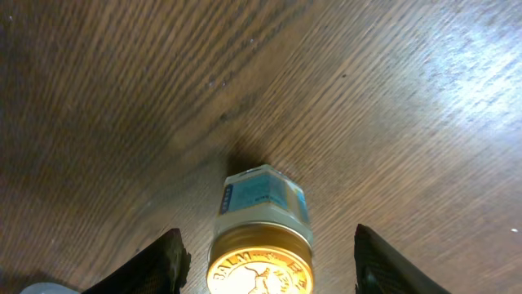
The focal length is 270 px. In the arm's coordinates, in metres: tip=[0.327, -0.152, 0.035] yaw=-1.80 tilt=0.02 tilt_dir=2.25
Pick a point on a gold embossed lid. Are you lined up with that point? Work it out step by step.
Gold embossed lid: at (265, 266)
Where the gripper would land: (258, 243)
Offset right in the image ≈ 0.003 m
Offset up in the image ≈ -0.002 m
Image right, in the arm's axes = (cos(yaw), sin(yaw)) = (cos(-1.80), sin(-1.80)) = (-0.227, -0.974)
Image up, in the arm's axes = (-sin(yaw), cos(yaw)) = (0.974, -0.227)
Move = offset right * image right + offset up * image up = 0.003 * (-0.227, -0.974) + (-0.002) * (0.974, -0.227) = (-0.003, -0.002) m
New position = tip + move = (0.327, -0.152) + (-0.003, -0.002) = (0.324, -0.154) m
Distance to move = sqrt((-0.003)^2 + (-0.002)^2) = 0.004 m
Lined up (within 0.02 m)? 0.004 < 0.02, so yes
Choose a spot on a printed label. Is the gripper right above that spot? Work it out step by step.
Printed label: at (259, 190)
Where the gripper would land: (258, 243)
Offset right in the image ≈ -0.001 m
Offset up in the image ≈ 0.008 m
Image right, in the arm's axes = (cos(yaw), sin(yaw)) = (cos(-1.80), sin(-1.80)) = (-0.227, -0.974)
Image up, in the arm's axes = (-sin(yaw), cos(yaw)) = (0.974, -0.227)
Move = offset right * image right + offset up * image up = -0.001 * (-0.227, -0.974) + 0.008 * (0.974, -0.227) = (0.008, -0.001) m
New position = tip + move = (0.327, -0.152) + (0.008, -0.001) = (0.335, -0.153) m
Distance to move = sqrt(0.008^2 + (-0.001)^2) = 0.008 m
Lined up (within 0.02 m)? 0.008 < 0.02, so yes
